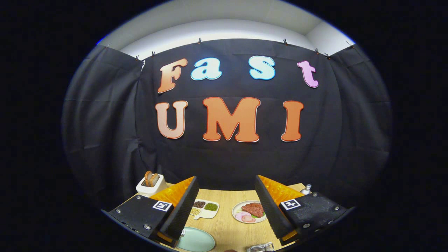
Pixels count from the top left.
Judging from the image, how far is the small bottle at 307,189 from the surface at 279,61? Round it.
Close to 0.87 m.

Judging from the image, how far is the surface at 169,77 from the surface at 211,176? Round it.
Close to 0.90 m.

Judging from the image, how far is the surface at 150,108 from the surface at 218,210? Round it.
Close to 0.94 m.

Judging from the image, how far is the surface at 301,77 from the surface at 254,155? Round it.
Close to 0.70 m.

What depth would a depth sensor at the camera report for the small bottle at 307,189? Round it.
Looks like 0.36 m.

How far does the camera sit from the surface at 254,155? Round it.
Roughly 0.72 m.

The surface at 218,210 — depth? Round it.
0.49 m or so.

